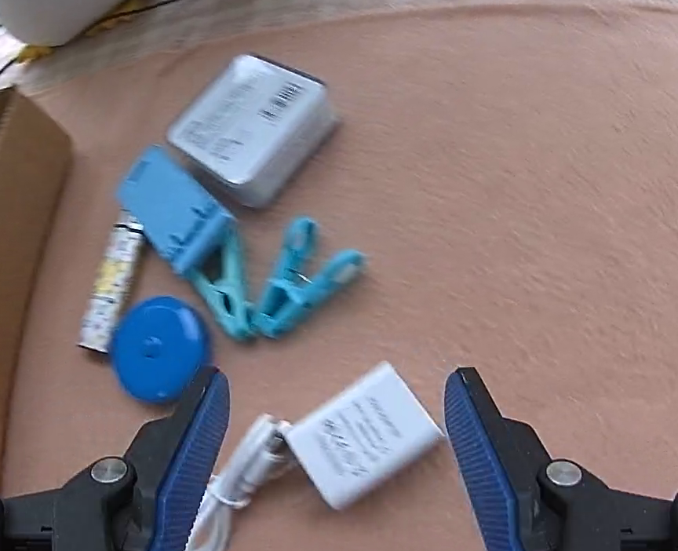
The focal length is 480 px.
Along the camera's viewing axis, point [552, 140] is 0.208m out.
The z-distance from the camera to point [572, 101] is 0.213m.
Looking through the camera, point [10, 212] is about 0.232m away.
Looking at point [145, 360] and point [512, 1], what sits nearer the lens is point [145, 360].
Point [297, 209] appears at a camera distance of 0.228m.
